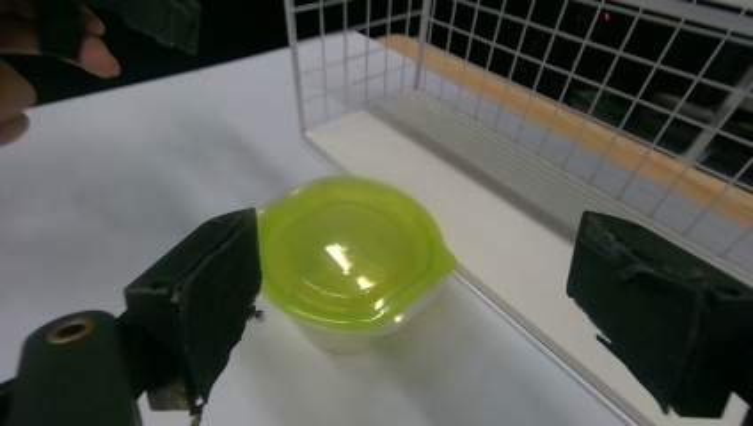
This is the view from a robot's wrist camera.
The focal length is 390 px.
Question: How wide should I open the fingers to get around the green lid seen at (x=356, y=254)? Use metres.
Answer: about 0.10 metres

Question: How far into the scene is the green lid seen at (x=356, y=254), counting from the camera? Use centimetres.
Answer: about 21 centimetres

